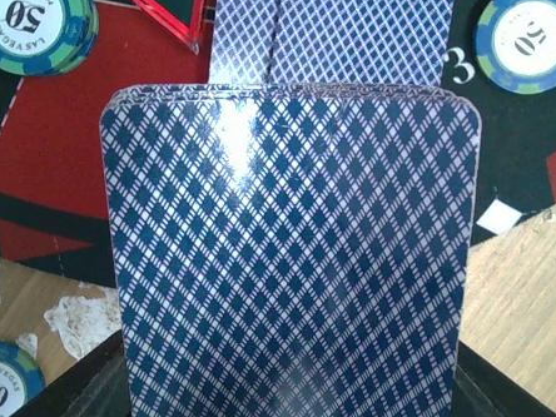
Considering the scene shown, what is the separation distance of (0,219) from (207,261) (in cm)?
15.3

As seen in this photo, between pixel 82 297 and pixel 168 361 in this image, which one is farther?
pixel 82 297

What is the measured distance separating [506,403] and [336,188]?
0.035 meters

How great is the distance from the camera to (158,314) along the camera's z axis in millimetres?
72

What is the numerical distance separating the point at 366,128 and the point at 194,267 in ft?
0.100

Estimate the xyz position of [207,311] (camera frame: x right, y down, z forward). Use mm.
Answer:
(-10, 15, 72)

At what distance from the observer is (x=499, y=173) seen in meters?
0.184

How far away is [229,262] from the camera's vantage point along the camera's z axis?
2.74 inches

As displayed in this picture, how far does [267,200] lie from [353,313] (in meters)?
0.021

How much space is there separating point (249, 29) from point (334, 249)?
129mm

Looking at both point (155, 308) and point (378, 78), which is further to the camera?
point (378, 78)

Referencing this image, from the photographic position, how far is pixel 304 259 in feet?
0.229

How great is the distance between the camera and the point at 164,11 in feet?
0.579

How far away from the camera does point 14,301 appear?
193 millimetres

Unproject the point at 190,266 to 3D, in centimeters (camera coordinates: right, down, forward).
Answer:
(-1.2, 0.8, 7.0)

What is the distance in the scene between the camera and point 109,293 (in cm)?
19.2

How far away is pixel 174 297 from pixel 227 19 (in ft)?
0.424

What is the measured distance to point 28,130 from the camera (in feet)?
0.606

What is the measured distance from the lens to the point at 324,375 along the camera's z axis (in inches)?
2.99

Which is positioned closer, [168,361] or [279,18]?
[168,361]

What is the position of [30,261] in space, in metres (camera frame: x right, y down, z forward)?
(-0.095, 0.020, 0.189)
